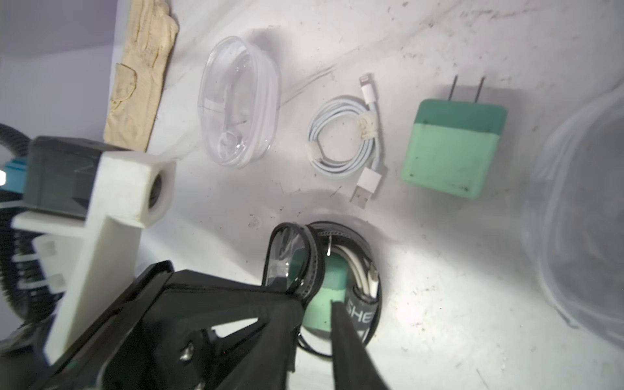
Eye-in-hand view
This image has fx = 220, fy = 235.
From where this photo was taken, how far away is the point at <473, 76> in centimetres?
Approx. 13.4 cm.

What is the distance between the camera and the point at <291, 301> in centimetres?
Approx. 13.1 cm.

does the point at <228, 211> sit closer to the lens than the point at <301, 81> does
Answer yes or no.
No.

